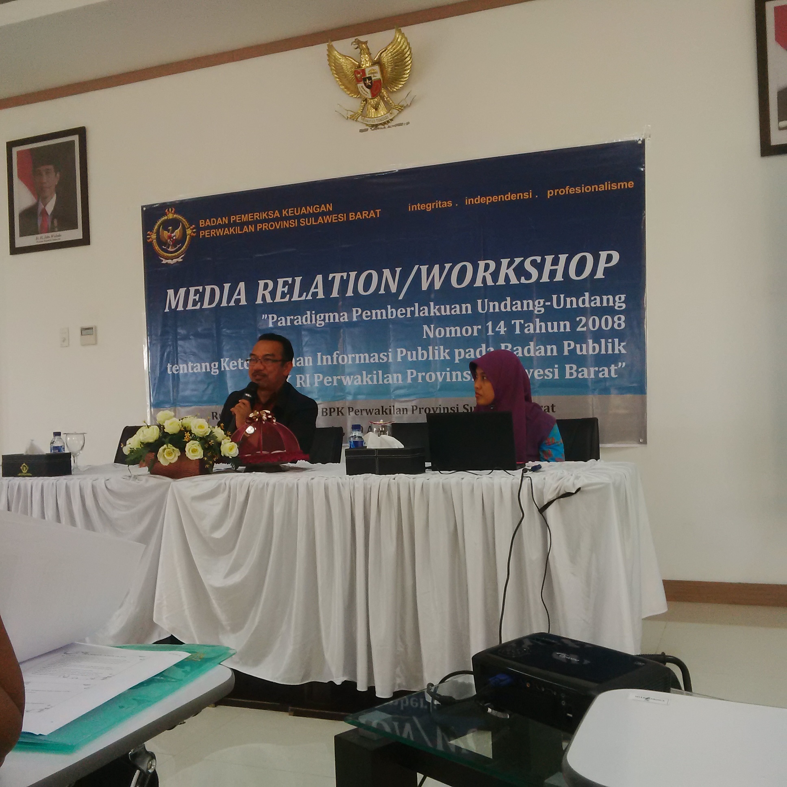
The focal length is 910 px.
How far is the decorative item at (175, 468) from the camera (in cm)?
337.5
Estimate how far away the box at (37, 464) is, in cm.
360.0
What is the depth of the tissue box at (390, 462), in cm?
308.1
